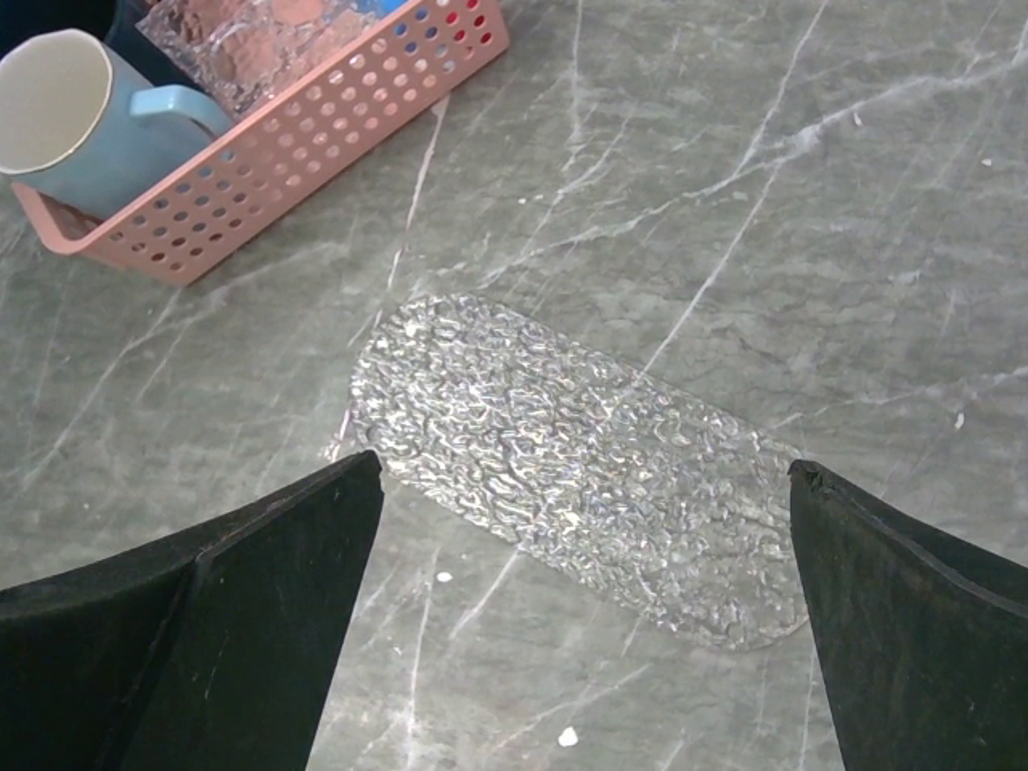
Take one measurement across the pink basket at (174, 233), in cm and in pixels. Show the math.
Real span ≈ 28.5 cm
Edge pixels: (61, 253), (508, 45)
Apparent span = √((508 - 61)² + (253 - 45)²) = 493 px
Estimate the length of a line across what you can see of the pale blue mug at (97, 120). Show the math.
Real span ≈ 8.0 cm
Edge pixels: (56, 200), (128, 64)
Apparent span = √((128 - 56)² + (200 - 64)²) = 154 px
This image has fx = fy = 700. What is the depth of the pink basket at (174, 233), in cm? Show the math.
Distance from the camera = focal length × real span / apparent span = 700 × 28.5 / 493 = 40.5 cm
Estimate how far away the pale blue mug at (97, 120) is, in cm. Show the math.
Distance from the camera = focal length × real span / apparent span = 700 × 8.0 / 154 = 36.4 cm
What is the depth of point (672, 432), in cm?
38.8
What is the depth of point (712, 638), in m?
0.362
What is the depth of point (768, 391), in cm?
38.6
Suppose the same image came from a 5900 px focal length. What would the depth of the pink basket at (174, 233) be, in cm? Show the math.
Distance from the camera = focal length × real span / apparent span = 5900 × 28.5 / 493 = 341.1 cm
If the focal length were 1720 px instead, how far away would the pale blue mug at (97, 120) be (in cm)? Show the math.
Distance from the camera = focal length × real span / apparent span = 1720 × 8.0 / 154 = 89.4 cm
